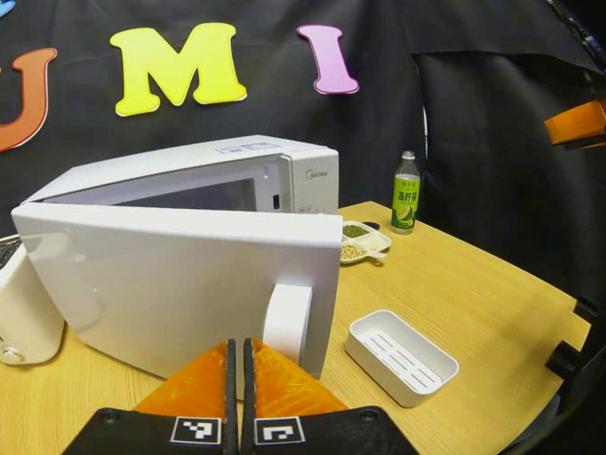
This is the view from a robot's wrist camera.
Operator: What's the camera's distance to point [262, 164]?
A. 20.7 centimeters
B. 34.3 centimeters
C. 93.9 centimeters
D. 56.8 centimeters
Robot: B
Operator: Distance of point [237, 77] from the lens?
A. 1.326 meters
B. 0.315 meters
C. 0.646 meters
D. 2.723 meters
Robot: C
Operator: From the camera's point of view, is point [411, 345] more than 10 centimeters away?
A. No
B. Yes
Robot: B
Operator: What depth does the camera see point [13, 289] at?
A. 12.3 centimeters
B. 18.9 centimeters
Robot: B
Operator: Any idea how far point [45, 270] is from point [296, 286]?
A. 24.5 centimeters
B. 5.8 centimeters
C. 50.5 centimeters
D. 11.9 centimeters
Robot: A
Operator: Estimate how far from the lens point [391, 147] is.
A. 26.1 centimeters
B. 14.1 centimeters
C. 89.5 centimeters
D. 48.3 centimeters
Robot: C
